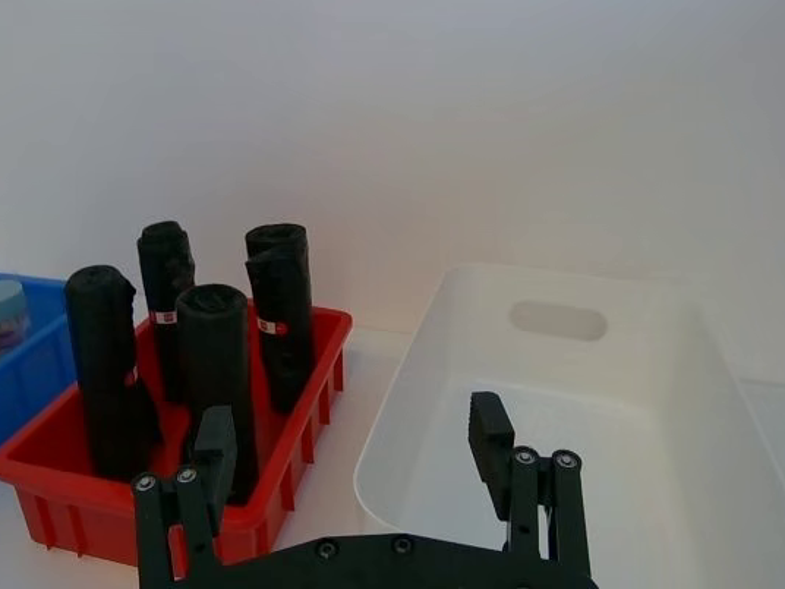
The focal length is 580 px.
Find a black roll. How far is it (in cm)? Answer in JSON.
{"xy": [277, 248], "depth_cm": 42.7}
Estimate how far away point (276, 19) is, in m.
0.533
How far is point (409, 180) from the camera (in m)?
0.554
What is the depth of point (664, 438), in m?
0.439
